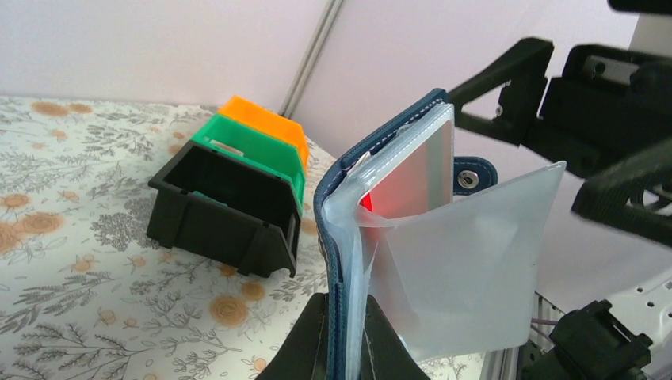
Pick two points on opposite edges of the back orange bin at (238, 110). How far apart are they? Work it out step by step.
Physical span ≈ 17.5 cm
Edges: (230, 99), (308, 152)
Apparent span = √((308 - 230)² + (152 - 99)²) = 94 px
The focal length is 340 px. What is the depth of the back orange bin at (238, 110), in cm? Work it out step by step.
Distance = focal length · physical span / apparent span = 340 · 17.5 / 94 = 63.3 cm
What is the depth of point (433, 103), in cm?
12.4
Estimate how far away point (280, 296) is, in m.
0.402
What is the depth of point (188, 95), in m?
0.698
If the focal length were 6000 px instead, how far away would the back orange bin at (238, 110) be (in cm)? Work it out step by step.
Distance = focal length · physical span / apparent span = 6000 · 17.5 / 94 = 1117.0 cm
